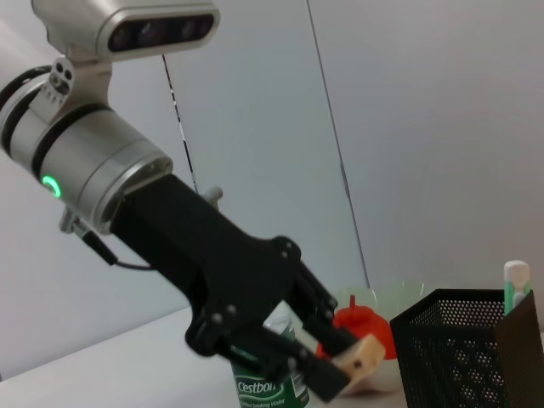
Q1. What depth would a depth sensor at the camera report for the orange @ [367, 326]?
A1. ~49.1 centimetres

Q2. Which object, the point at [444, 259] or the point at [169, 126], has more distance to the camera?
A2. the point at [169, 126]

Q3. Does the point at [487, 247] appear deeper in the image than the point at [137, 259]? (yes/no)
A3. no

